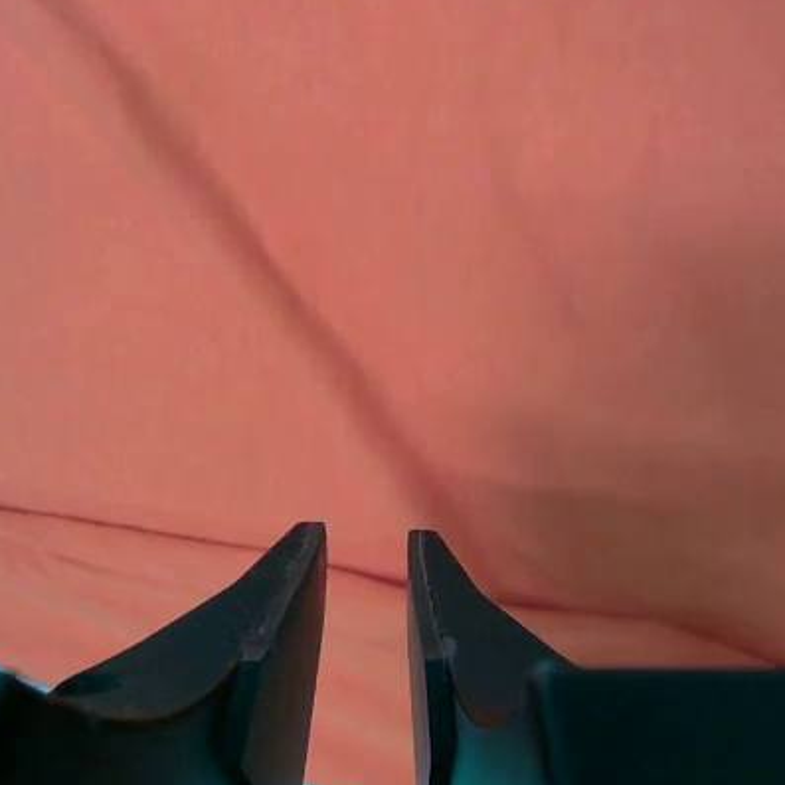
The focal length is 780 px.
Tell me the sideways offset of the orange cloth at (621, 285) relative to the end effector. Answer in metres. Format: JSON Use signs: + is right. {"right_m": 0.059}
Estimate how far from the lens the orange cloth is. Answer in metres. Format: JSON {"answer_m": 0.183}
